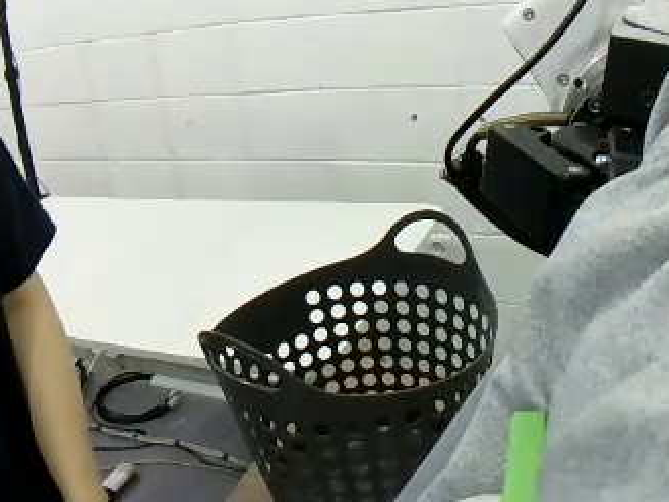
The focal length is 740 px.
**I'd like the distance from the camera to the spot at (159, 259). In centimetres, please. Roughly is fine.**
132 centimetres.

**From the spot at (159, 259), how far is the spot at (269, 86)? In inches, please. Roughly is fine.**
30 inches.

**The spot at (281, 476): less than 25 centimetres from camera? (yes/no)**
No.

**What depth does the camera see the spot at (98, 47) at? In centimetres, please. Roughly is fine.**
209 centimetres.

